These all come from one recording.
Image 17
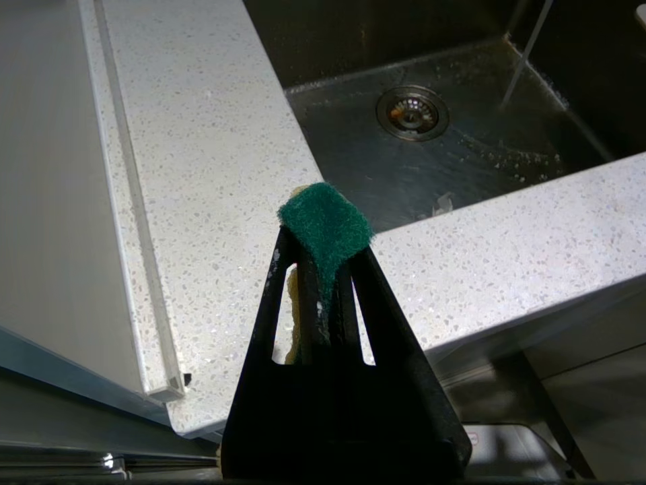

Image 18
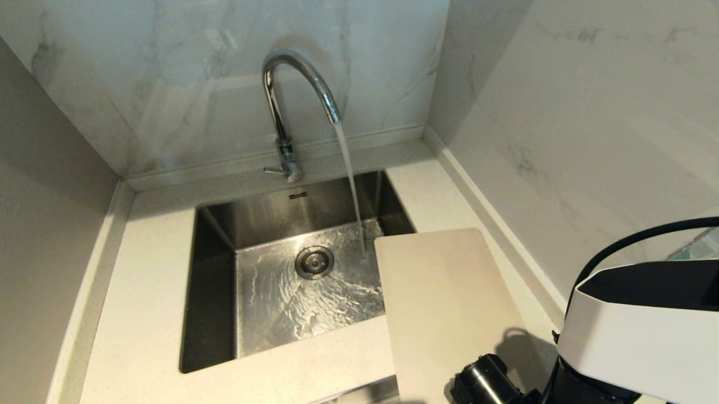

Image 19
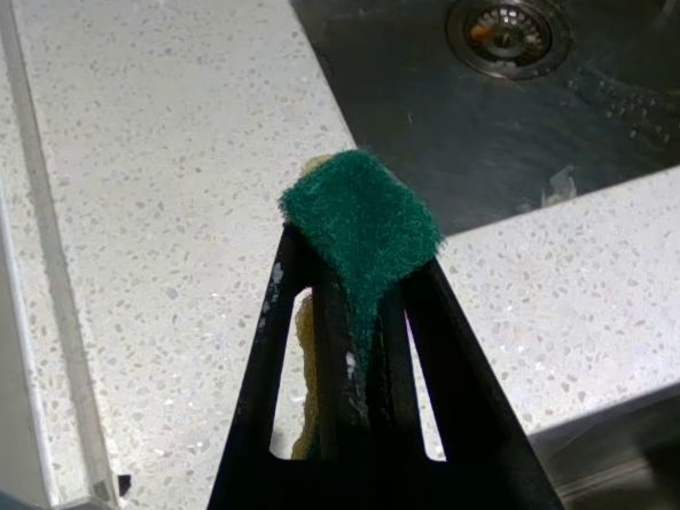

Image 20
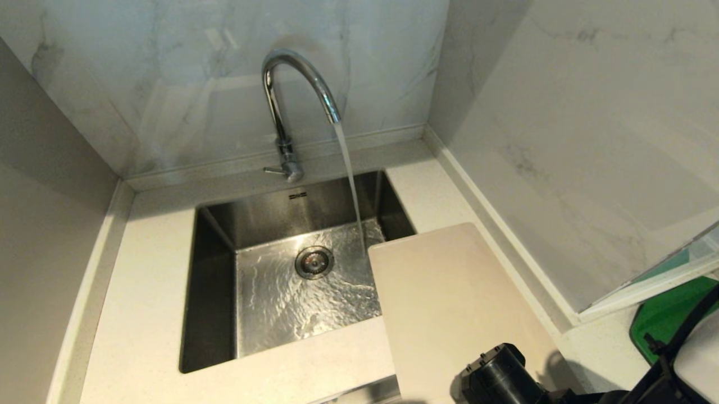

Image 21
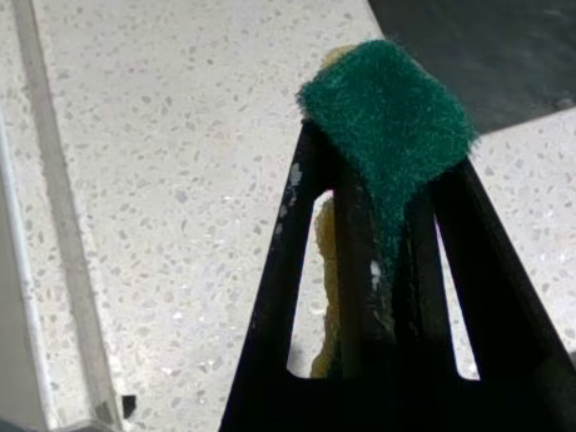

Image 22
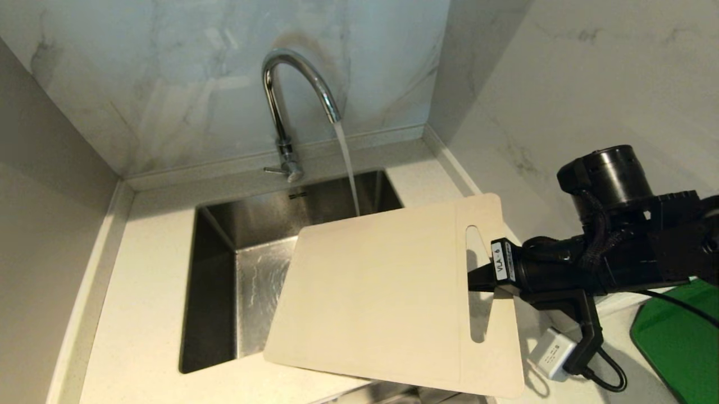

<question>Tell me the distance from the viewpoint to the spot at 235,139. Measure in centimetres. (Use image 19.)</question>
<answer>38.3 centimeters.</answer>
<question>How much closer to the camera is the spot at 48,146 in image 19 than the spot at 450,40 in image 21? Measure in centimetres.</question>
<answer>26.4 centimeters.</answer>
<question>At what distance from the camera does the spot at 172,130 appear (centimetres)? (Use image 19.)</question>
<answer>38.5 centimeters.</answer>
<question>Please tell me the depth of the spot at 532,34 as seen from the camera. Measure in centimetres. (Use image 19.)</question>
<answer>73.4 centimeters.</answer>
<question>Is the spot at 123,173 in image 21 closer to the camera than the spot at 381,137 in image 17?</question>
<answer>Yep.</answer>
